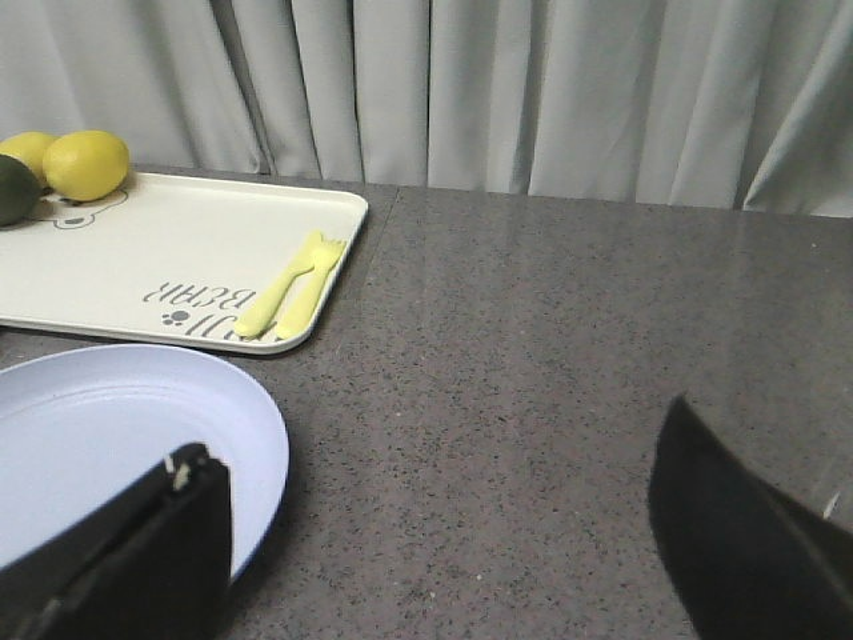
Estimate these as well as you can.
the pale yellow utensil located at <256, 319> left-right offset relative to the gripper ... 13.2 centimeters left.
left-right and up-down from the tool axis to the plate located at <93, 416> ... 21.0 centimeters left, then 14.0 centimeters down.
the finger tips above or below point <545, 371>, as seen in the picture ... Below.
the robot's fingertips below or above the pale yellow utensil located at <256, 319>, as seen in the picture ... Below.
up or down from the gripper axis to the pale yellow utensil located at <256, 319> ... Down.
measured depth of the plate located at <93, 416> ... 41.4 centimeters.
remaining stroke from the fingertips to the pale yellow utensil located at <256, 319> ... 36.4 centimeters.
